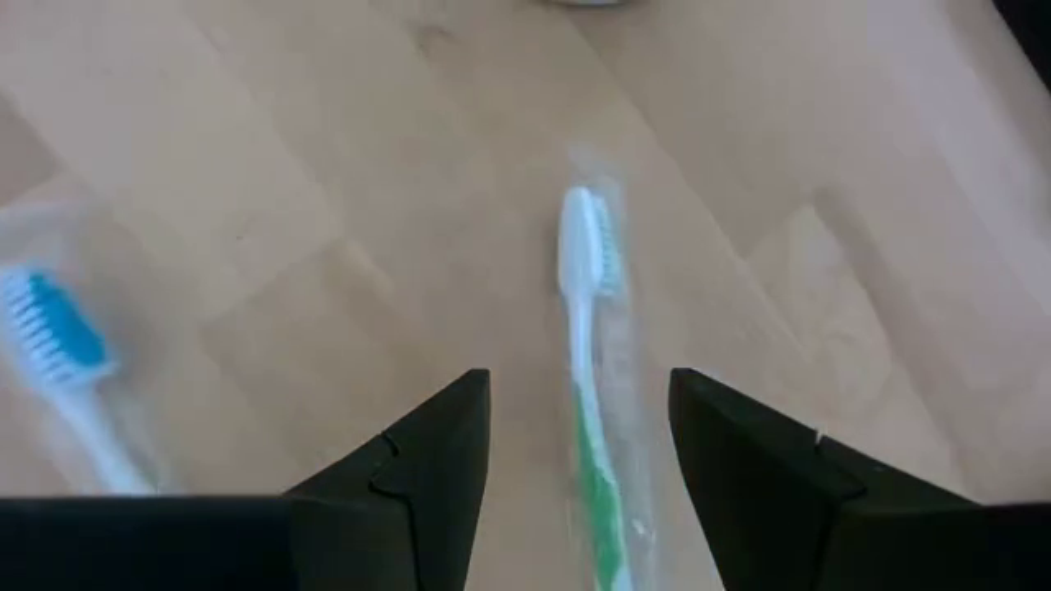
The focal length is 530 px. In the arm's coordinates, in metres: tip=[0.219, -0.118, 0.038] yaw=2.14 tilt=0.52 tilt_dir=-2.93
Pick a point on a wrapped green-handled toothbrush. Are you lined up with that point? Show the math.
Wrapped green-handled toothbrush: at (587, 355)
Where the gripper would land: (533, 381)
Offset right in the picture ≈ 0.016 m
Offset up in the picture ≈ 0.008 m
Picture right, in the arm's axes = (cos(yaw), sin(yaw)) = (cos(2.14), sin(2.14)) = (-0.539, 0.842)
Picture up, in the arm's axes = (-sin(yaw), cos(yaw)) = (-0.842, -0.539)
Move = offset right · picture right + offset up · picture up = 0.016 · (-0.539, 0.842) + 0.008 · (-0.842, -0.539) = (-0.015, 0.009) m
Target = tip + move = (0.219, -0.118) + (-0.015, 0.009) = (0.204, -0.109) m
Distance to move = √((-0.015)² + 0.009²) = 0.017 m
Lined up (within 0.02 m)? 0.017 < 0.02, so yes
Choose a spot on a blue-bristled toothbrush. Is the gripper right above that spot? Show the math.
Blue-bristled toothbrush: at (59, 355)
Where the gripper would land: (533, 381)
Offset right in the picture ≈ -0.116 m
Offset up in the picture ≈ 0.006 m
Picture right, in the arm's axes = (cos(yaw), sin(yaw)) = (cos(2.14), sin(2.14)) = (-0.539, 0.842)
Picture up, in the arm's axes = (-sin(yaw), cos(yaw)) = (-0.842, -0.539)
Move = offset right · picture right + offset up · picture up = -0.116 · (-0.539, 0.842) + 0.006 · (-0.842, -0.539) = (0.057, -0.101) m
Target = tip + move = (0.219, -0.118) + (0.057, -0.101) = (0.276, -0.219) m
Distance to move = √(0.057² + (-0.101)²) = 0.116 m
Lined up (within 0.02 m)? 0.116 ≥ 0.02, so no
